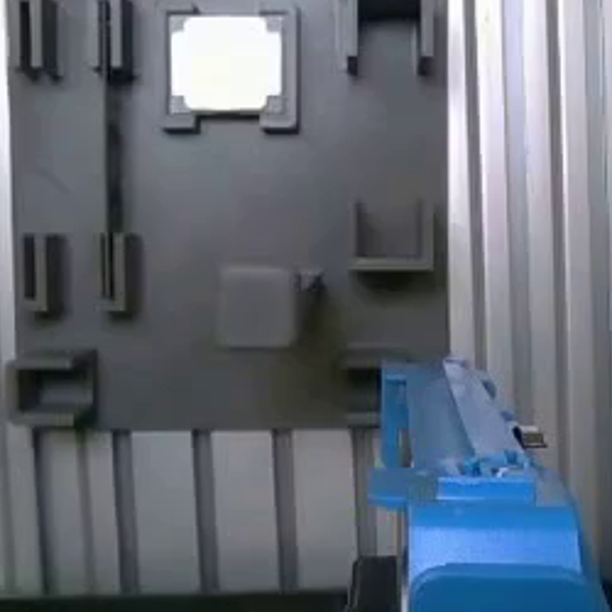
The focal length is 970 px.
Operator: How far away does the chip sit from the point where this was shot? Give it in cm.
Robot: 44.5 cm
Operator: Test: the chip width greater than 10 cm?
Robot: no
